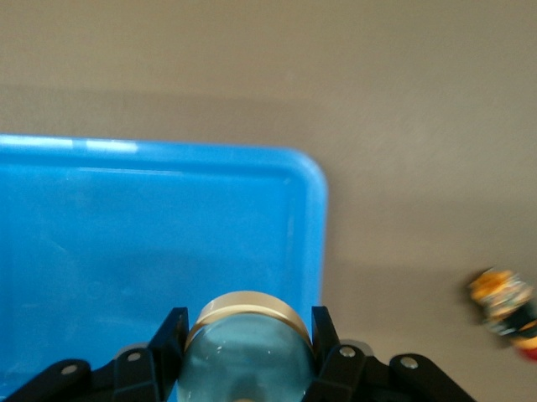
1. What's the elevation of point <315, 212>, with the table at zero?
roughly 3.1 centimeters
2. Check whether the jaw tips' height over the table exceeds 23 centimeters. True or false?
false
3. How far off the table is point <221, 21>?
roughly 0.0 centimeters
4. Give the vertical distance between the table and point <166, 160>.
roughly 3.0 centimeters
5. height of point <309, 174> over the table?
roughly 3.2 centimeters
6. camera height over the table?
roughly 27.8 centimeters
